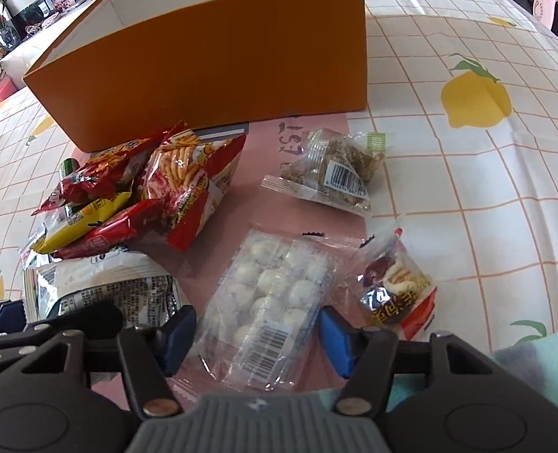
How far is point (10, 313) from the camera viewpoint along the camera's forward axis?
0.442ft

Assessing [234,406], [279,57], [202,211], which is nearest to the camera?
[234,406]

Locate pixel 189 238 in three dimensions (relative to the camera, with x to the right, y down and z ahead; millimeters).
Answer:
(-53, 7, 190)

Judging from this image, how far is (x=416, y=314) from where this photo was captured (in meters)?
0.156

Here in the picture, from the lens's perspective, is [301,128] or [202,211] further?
[301,128]

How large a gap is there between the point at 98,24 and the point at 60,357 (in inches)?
16.16

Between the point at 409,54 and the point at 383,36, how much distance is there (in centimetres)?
4.8

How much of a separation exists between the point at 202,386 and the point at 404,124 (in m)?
0.239

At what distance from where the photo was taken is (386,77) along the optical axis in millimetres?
281

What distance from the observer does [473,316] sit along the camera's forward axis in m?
0.164

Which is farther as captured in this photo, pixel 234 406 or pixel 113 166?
pixel 113 166

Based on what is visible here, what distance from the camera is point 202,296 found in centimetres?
20.0

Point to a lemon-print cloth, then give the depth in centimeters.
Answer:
(482,150), 21.9 centimeters

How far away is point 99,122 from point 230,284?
0.697ft

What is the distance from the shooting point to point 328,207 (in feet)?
0.714

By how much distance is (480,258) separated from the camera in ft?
0.594

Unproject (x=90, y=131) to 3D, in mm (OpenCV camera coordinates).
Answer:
(-184, -95, 276)

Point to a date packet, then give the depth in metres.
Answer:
[399,290], 0.152 metres

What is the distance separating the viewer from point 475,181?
20.8 centimetres

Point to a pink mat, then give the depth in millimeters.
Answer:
(259, 198), 231 millimeters

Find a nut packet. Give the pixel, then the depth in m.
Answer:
(333,172), 0.185 m
